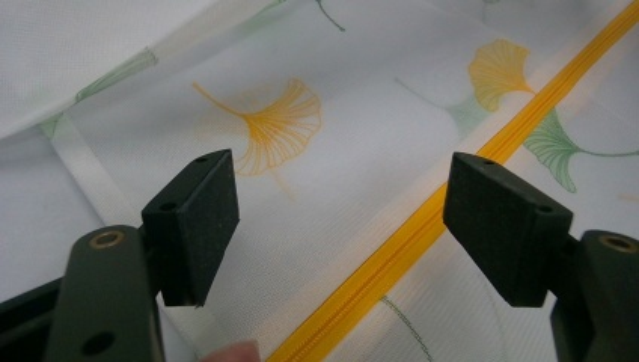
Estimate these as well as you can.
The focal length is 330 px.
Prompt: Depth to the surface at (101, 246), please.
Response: about 6.1 cm

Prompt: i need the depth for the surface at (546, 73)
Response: about 18.1 cm

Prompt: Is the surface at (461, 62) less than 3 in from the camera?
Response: no

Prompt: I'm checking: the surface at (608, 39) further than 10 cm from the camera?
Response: yes

